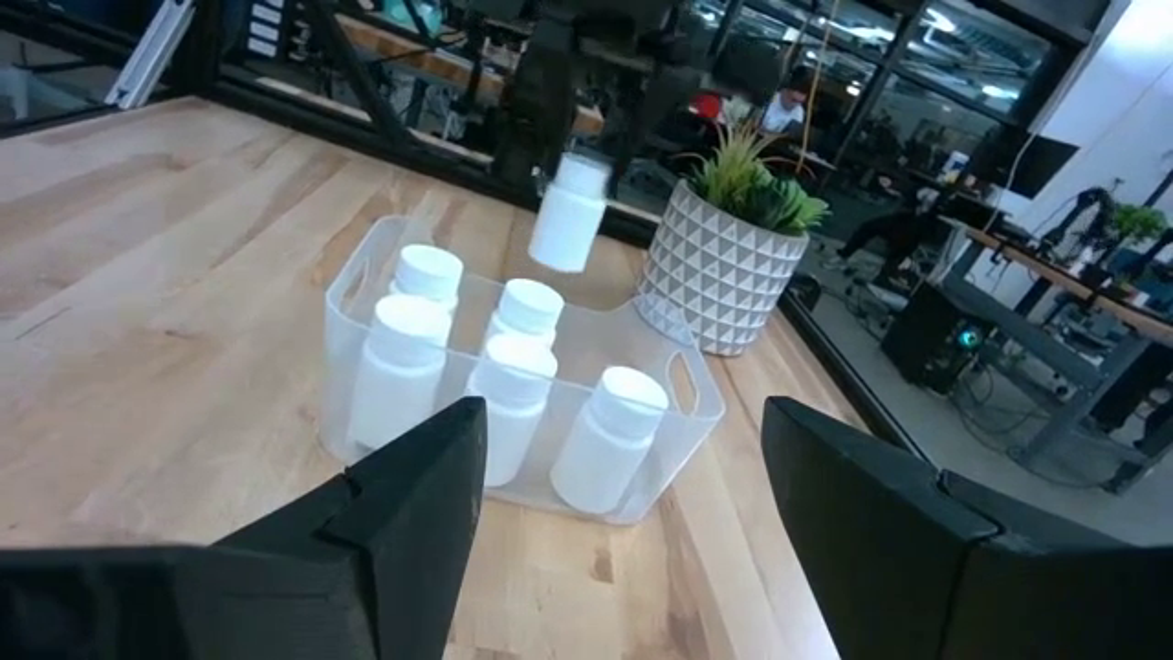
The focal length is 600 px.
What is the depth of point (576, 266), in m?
0.39
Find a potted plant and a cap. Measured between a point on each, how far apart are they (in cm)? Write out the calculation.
Potted plant: pixel (730, 239), depth ≈ 50.2 cm
Cap: pixel (629, 400), depth ≈ 27.8 cm
Offset in the image plane ≈ 15.0 cm
Depth offset = 50.2 - 27.8 = 22.4 cm
Distance = √(offset in the image plane² + depth offset²) = √(15.0² + 22.4²) = 27.0 cm
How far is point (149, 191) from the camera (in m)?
0.44
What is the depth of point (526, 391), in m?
0.27
